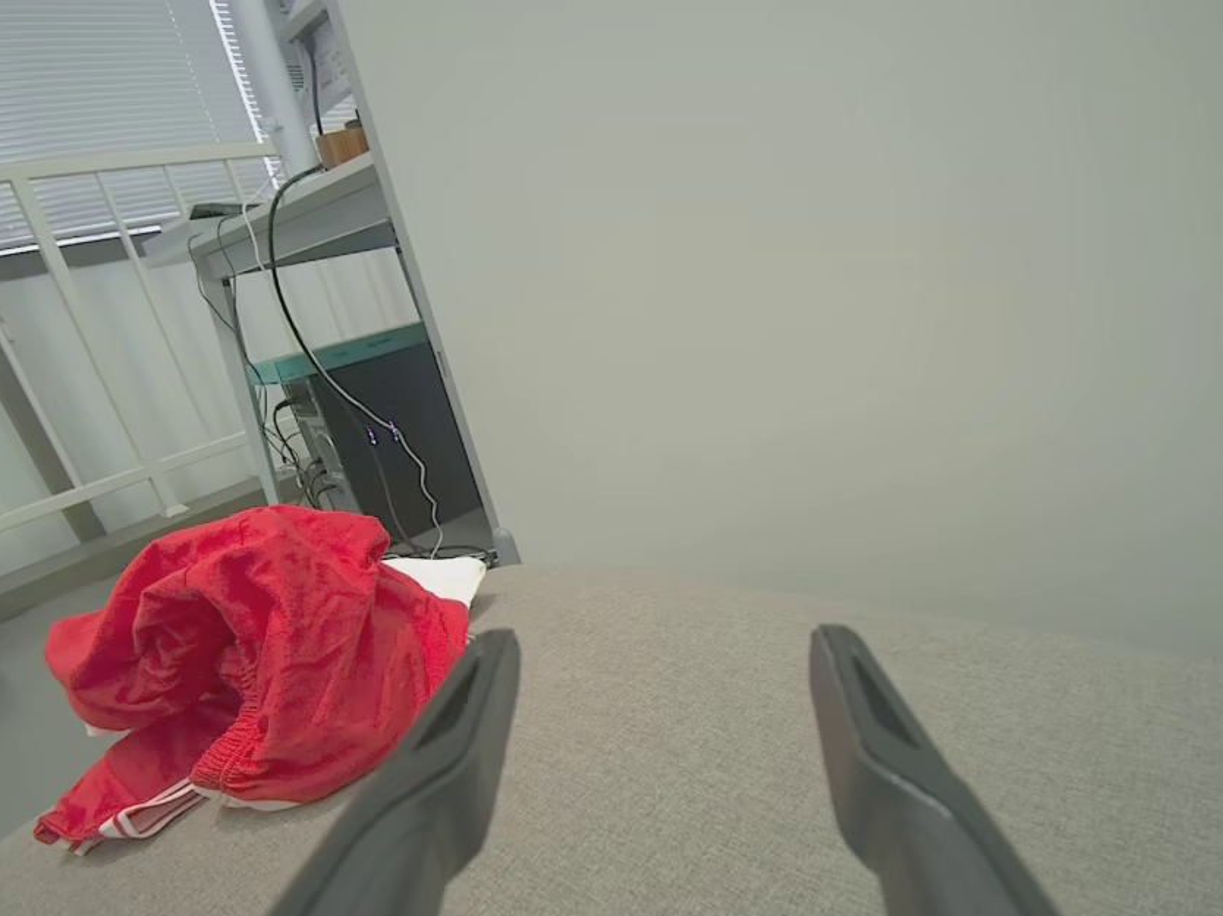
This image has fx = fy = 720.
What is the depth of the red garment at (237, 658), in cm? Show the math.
Actual span: about 13.9 cm
Edge pixels: (209, 524), (269, 808)
Apparent span = sqrt((269 - 209)^2 + (808 - 524)^2) = 290 px
Distance = focal length * actual span / apparent span = 720 * 13.9 / 290 = 34.5 cm
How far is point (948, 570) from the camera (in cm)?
66.9
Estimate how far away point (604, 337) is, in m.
0.806
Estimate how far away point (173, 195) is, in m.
1.919
